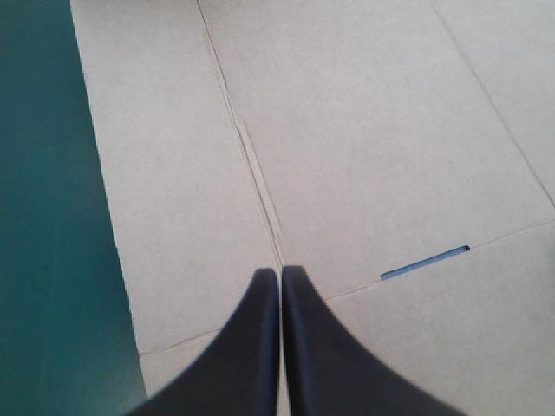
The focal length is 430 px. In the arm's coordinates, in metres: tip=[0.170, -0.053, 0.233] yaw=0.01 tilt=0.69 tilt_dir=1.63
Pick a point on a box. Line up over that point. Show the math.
Box: at (347, 130)
Spot straight below the gripper: (289, 317)
Gap right in the picture: about 0.046 m
Gap up in the picture: about 0.129 m
Picture right, in the arm's axes = (cos(yaw), sin(yaw)) = (cos(0.01), sin(0.01)) = (1.000, 0.010)
Picture up, in the arm's axes = (-sin(yaw), cos(yaw)) = (-0.010, 1.000)
Move = gap right * picture right + gap up * picture up = 0.046 * (1.000, 0.010) + 0.129 * (-0.010, 1.000) = (0.045, 0.129) m
New position = tip + move = (0.170, -0.053) + (0.045, 0.129) = (0.215, 0.076) m
Distance to move = sqrt(0.045^2 + 0.129^2) = 0.137 m
Lined up already (within 0.02 m)? 0.137 >= 0.02, so no
